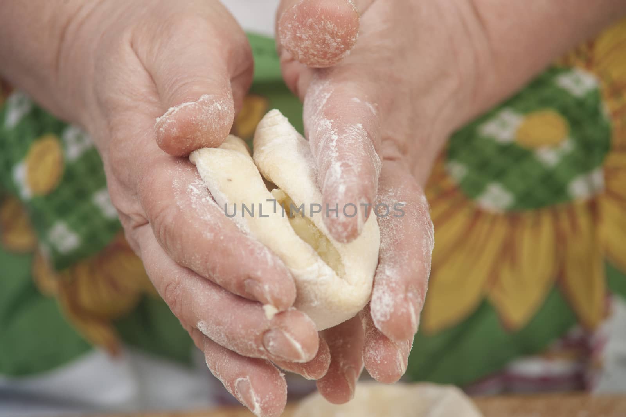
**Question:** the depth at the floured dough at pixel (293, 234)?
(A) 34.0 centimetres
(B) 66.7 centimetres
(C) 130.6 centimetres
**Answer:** A

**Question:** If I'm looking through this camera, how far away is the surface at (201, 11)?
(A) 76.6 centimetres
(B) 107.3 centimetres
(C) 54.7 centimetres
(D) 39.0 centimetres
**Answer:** D

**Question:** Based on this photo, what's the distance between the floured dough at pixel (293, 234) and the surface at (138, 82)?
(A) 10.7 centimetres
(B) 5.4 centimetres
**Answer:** A

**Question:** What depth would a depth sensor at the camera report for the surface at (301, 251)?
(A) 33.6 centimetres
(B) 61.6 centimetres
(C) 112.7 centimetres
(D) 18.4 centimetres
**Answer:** A

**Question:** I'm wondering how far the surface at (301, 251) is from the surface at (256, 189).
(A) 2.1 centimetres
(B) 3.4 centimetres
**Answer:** B

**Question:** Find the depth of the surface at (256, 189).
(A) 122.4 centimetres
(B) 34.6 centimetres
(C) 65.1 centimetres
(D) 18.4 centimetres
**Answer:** B

